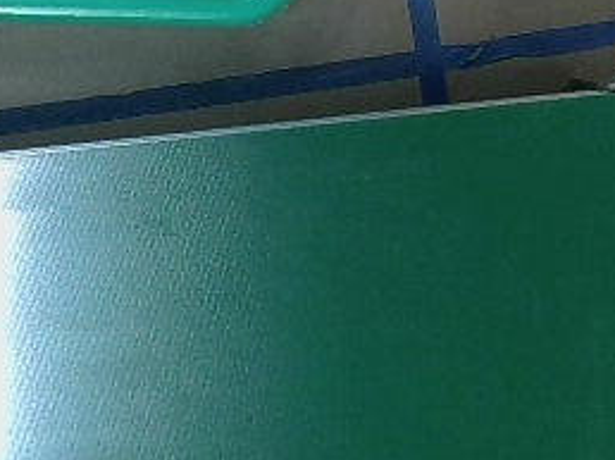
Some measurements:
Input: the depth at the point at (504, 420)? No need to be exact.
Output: 38 cm
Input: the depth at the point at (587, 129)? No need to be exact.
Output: 35 cm
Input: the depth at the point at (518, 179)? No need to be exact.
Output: 36 cm
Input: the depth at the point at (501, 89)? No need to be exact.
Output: 42 cm
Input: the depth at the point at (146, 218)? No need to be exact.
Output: 38 cm
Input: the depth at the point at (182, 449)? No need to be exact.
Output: 39 cm
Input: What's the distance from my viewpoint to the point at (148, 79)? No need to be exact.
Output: 44 cm
